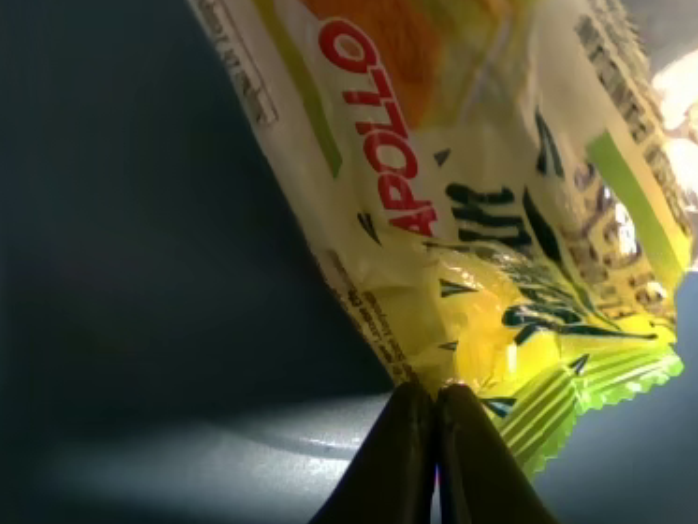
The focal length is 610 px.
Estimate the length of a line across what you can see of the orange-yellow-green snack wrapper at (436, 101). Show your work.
True size ~ 4.9 cm
Opposite edges: (283, 186), (618, 3)
Size in pixels = sqrt((618 - 283)**2 + (186 - 3)**2) = 382 px
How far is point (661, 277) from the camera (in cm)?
7.4
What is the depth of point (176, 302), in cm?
9.3
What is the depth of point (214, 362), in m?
0.10
